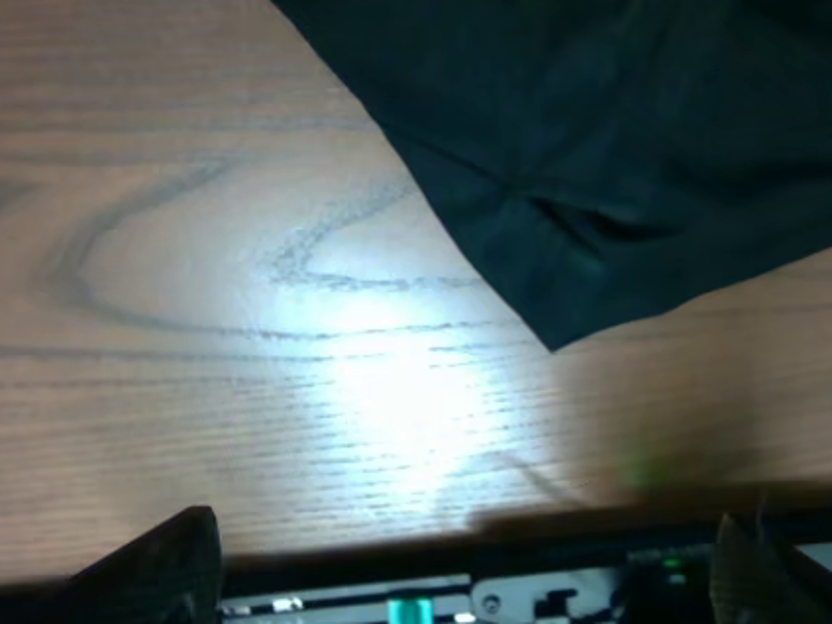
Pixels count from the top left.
The side of the gripper that the dark cloth at <658, 132> is on is the right.
Counting only the direction the gripper points, the dark cloth at <658, 132> is ahead of the jaw tips by 19.0 cm.
